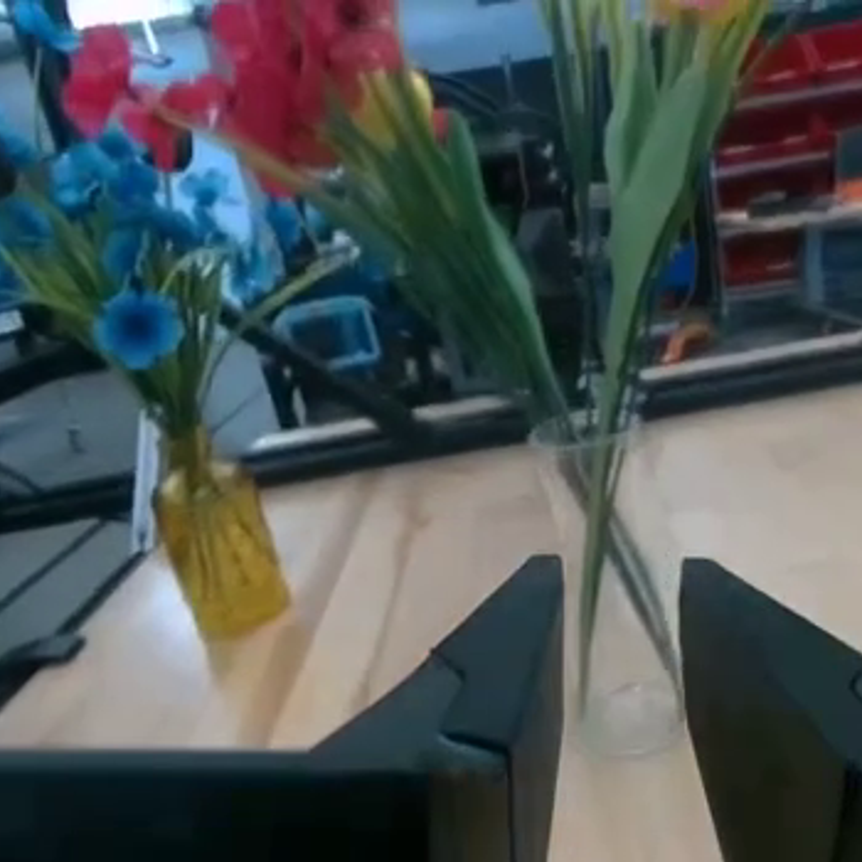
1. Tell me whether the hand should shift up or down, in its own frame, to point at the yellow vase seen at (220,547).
In the gripper frame, pointing straight at the yellow vase seen at (220,547) requires the gripper to move down.
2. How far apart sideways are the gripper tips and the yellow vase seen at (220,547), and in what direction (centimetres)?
Roughly 21.5 centimetres to the left for the yellow vase seen at (220,547).
